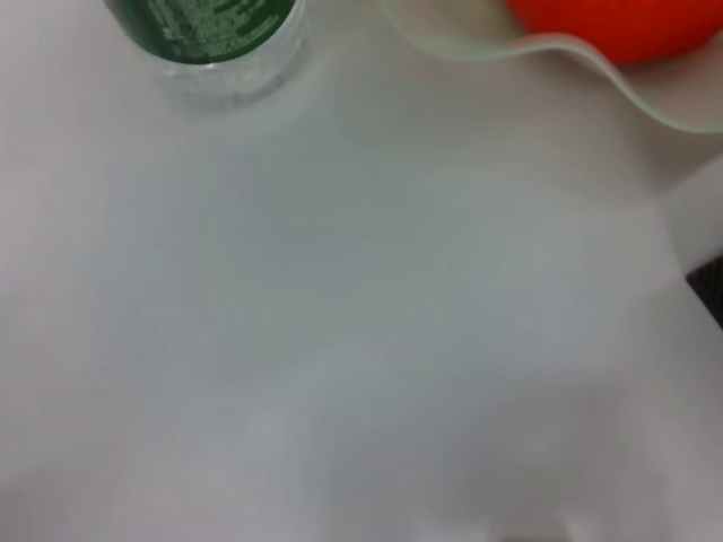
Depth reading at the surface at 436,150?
About 22.5 cm.
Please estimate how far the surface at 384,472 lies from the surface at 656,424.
About 8.1 cm.
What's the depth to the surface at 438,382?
About 20.8 cm.
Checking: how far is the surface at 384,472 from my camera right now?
About 20.2 cm.
